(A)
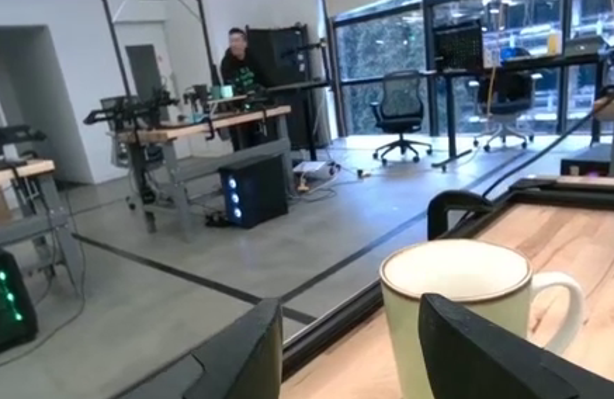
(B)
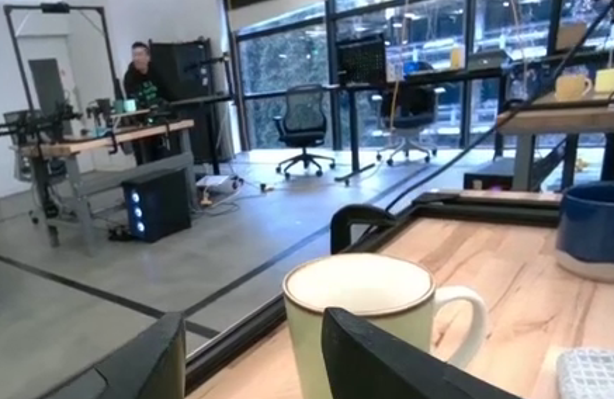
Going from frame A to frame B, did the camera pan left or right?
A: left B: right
B
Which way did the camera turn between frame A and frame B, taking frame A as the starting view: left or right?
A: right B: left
A
